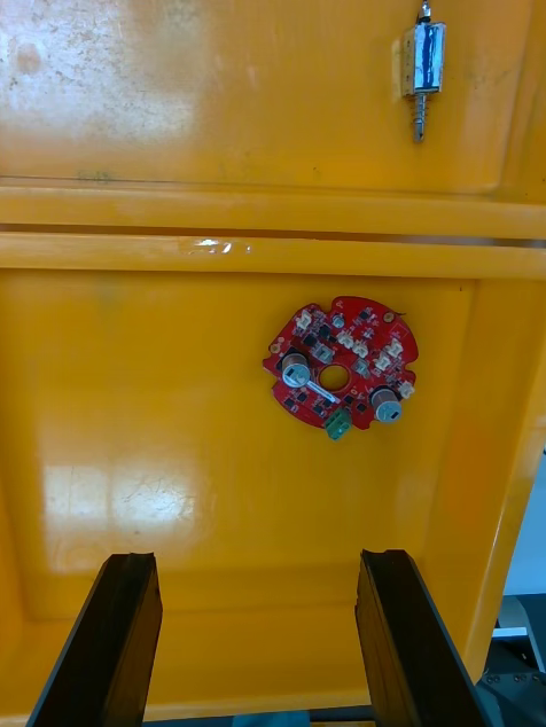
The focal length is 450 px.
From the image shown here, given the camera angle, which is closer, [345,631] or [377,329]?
[377,329]

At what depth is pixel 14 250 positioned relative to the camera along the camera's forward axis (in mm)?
187

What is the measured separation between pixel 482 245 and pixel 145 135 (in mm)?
177

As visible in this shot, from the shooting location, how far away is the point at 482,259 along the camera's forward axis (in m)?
0.206

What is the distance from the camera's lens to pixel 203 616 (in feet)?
1.131

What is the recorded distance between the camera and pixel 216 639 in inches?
13.03

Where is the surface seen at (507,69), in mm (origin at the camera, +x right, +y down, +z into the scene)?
(126, -158, 238)

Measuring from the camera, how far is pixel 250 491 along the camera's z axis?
1.033 feet

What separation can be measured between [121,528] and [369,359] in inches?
8.15

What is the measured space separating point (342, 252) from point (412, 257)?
0.106ft

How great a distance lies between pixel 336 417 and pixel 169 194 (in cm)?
16.7

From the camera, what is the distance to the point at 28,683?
0.294 metres

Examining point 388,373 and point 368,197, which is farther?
point 388,373

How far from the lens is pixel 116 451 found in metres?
0.293

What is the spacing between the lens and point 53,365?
0.268 metres

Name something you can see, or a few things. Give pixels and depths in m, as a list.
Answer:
- yellow bin (146, 399): 0.282 m

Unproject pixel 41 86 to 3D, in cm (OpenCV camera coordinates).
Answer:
(-11.6, -14.0, 21.8)

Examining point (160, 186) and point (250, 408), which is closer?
point (160, 186)
